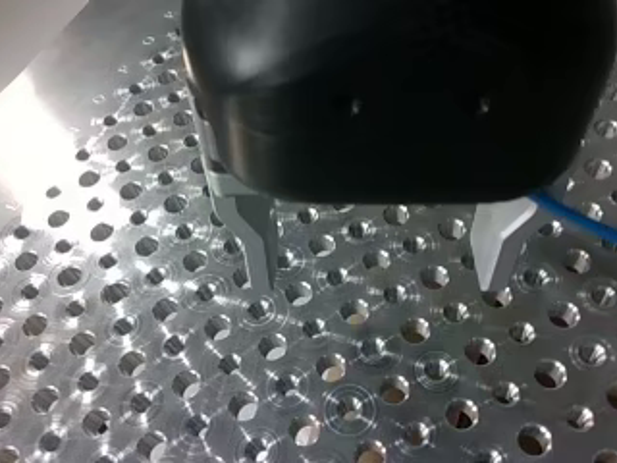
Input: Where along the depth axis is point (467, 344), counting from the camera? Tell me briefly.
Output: 0.176m, roughly.
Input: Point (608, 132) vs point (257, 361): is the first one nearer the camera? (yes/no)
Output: No
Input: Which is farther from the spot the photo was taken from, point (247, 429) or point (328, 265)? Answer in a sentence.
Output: My answer is point (328, 265).
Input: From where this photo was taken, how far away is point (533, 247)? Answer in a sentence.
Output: I'd say 0.190m.
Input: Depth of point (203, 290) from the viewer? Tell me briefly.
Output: Looks like 0.201m.
